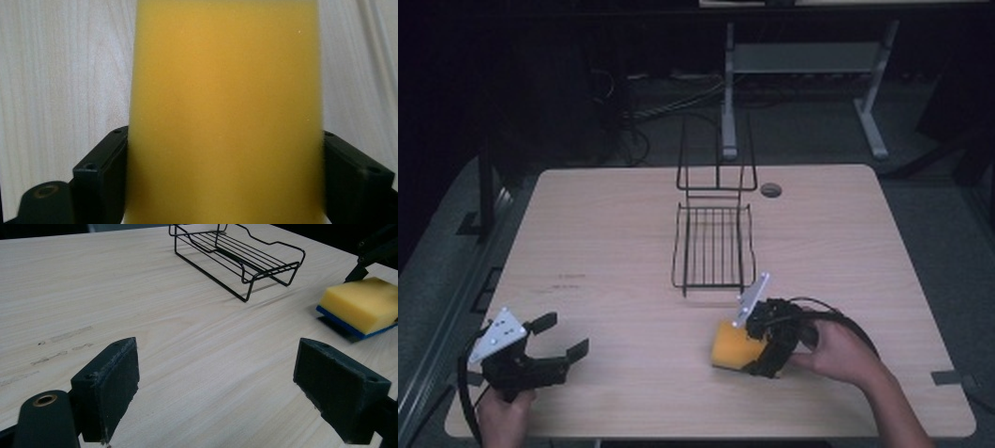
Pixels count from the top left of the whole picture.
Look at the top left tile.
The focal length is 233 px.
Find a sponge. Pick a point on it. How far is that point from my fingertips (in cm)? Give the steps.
Where the fingertips would meet: pixel (214, 134), depth ≈ 11.2 cm
Sponge: pixel (226, 100), depth ≈ 6.9 cm
Ahead = object depth − fingertip depth = 6.9 − 11.2 = -4.3 cm
Right of the fingertips ≈ 0.0 cm
Down from the fingertips ≈ -1.3 cm
Distance = √(ahead² + right² + down²) = √((-4.3)² + 0.0² + (-1.3)²) = 4.5 cm
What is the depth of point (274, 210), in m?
0.066
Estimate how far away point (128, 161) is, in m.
0.071
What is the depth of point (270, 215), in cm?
6.6
